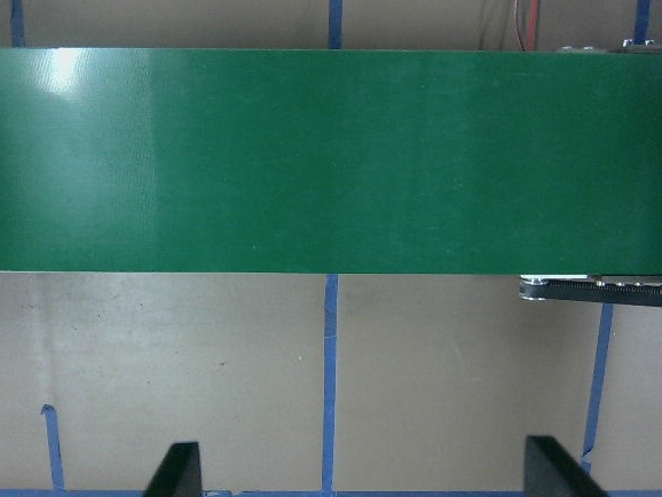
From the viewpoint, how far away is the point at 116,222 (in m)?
0.362

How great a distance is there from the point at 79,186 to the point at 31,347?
183mm

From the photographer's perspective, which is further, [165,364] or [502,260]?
[165,364]

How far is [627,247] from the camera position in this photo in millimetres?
378

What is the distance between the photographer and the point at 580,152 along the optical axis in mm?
364

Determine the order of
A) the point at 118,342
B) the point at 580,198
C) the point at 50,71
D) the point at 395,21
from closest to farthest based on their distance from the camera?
the point at 50,71 < the point at 580,198 < the point at 395,21 < the point at 118,342

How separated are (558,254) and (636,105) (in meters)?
0.110

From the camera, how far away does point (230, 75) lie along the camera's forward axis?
0.346 m

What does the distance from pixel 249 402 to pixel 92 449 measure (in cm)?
15.0

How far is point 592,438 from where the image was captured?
48.7 cm

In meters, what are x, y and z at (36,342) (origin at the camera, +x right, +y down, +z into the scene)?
(-0.254, 0.081, 0.451)

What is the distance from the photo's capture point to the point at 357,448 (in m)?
0.481

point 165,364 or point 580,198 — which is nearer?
point 580,198

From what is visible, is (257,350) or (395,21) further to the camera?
(257,350)

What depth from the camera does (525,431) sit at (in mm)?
484

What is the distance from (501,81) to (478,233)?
0.100 meters

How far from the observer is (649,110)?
1.180 feet

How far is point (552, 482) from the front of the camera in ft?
0.417

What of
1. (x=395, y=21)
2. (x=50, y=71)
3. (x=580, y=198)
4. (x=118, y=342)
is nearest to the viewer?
(x=50, y=71)

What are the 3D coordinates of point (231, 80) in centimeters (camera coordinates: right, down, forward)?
(-6.4, -10.9, 34.7)

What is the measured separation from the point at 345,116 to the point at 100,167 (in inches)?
6.59

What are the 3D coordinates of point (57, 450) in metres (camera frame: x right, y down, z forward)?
(-0.247, 0.183, 0.472)

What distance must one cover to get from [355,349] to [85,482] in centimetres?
27.8
